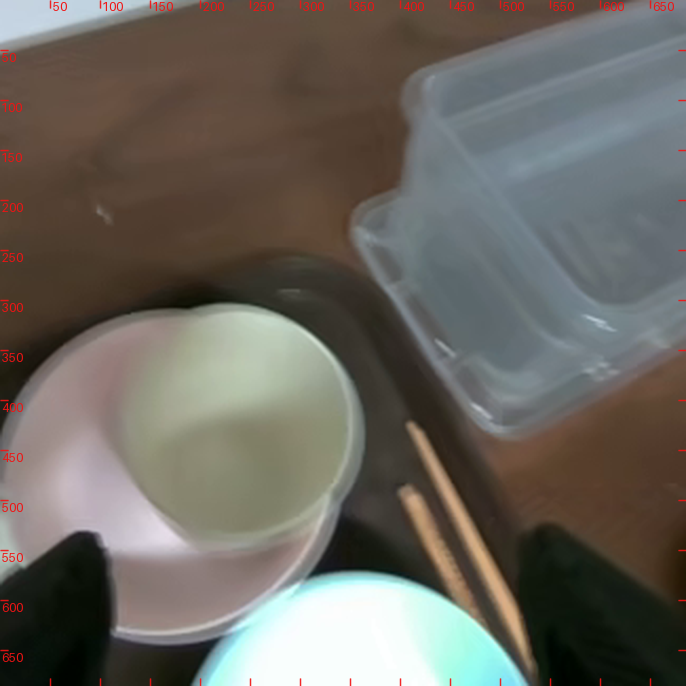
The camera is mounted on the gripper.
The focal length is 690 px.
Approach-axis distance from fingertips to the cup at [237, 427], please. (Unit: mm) 121
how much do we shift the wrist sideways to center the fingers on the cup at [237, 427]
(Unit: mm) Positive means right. -22
